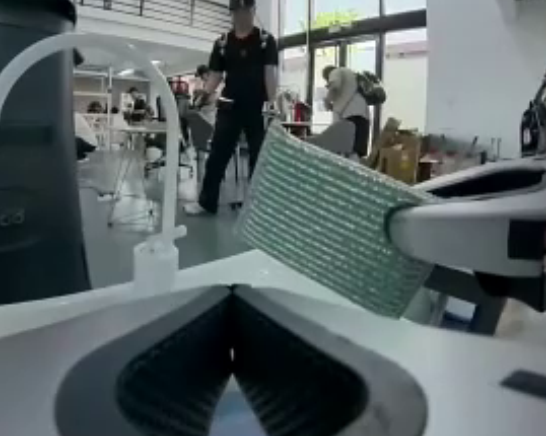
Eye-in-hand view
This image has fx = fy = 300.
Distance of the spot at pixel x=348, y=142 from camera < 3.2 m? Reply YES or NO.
YES
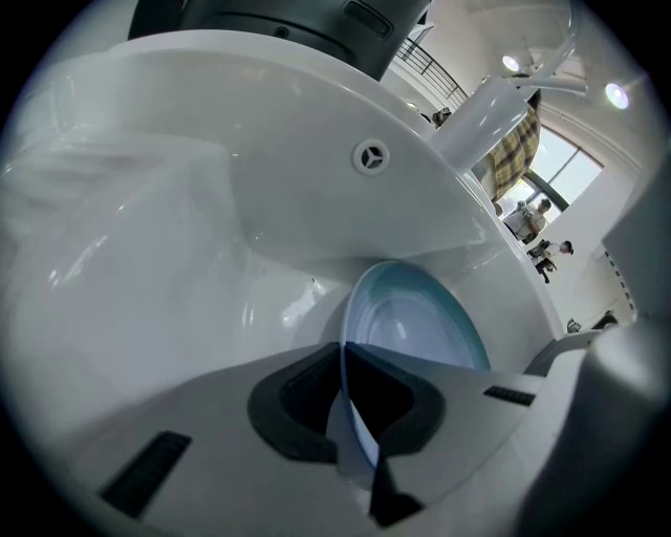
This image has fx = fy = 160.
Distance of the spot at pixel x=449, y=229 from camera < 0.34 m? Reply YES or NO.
YES
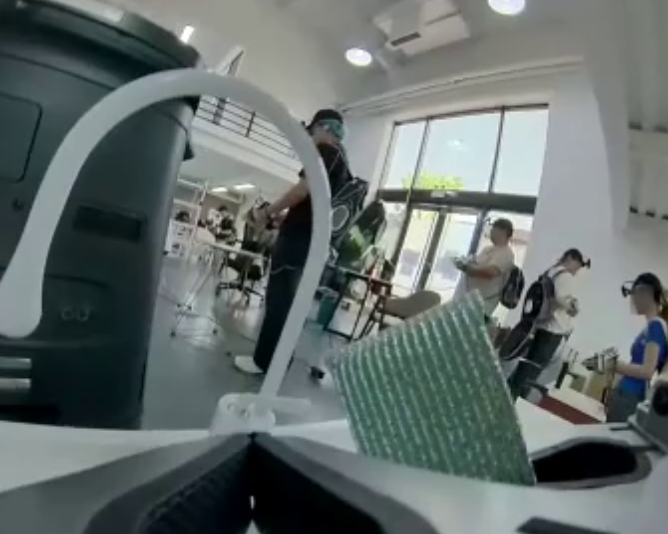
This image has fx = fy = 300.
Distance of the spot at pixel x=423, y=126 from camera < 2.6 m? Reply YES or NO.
NO
